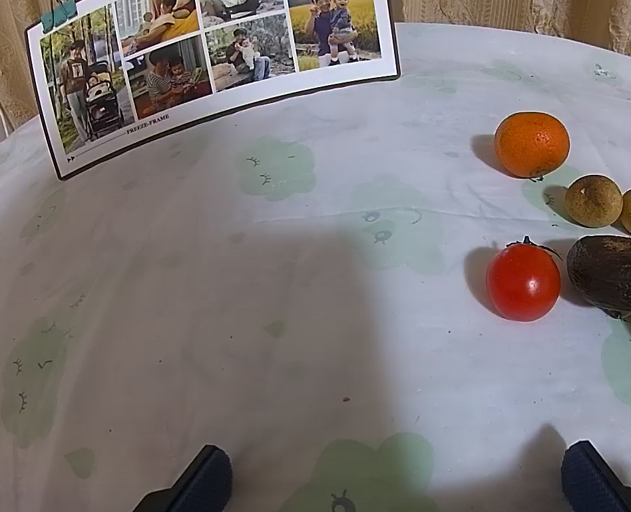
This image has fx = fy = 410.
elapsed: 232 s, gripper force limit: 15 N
Query: distance between pixel (396, 459) and the tomato at (523, 282) in inches? Tell me briefly.
Result: 2.7 inches or so.
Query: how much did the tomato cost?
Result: can't tell from a photo
Query: Which would the camera see as farther away: pixel (163, 310) or the tomato at (523, 282)? Answer in a sentence.
Result: My answer is pixel (163, 310).
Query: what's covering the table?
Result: white cloth with pale green cartoon shapes
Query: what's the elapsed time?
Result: Elapsed time is 232 s.
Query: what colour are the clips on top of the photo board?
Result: The clips are teal.
